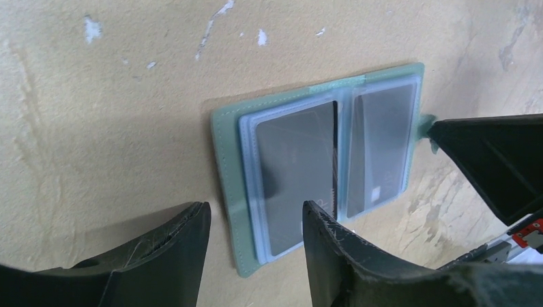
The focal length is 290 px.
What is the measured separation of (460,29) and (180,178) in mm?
234

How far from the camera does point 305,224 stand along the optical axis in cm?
13.6

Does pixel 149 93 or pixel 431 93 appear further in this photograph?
pixel 431 93

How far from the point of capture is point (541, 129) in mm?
158

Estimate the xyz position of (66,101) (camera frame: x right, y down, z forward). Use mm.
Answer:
(-76, -19, 107)

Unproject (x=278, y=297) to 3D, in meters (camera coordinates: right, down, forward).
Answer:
(0.005, 0.104, 0.208)

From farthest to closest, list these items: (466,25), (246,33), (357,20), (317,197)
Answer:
(466,25)
(317,197)
(357,20)
(246,33)

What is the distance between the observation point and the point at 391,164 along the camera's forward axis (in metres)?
0.226

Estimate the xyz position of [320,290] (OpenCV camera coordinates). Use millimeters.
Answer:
(16, 46, 97)

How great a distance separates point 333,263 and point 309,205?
0.178 ft

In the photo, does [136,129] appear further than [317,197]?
No

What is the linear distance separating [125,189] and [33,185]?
0.032 metres

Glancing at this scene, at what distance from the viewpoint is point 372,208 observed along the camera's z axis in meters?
0.231

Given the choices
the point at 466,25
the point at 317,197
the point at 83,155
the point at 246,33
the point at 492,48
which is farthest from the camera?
the point at 492,48

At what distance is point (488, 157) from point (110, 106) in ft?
0.693

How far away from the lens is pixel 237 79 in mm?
141

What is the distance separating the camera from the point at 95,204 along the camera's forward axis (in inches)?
4.83

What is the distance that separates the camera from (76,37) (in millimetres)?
103

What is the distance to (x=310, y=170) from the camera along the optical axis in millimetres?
180

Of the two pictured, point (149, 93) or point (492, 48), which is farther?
point (492, 48)

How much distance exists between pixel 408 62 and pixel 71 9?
0.641 ft

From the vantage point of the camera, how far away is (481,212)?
37.4 cm

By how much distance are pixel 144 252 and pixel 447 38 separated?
0.808 ft
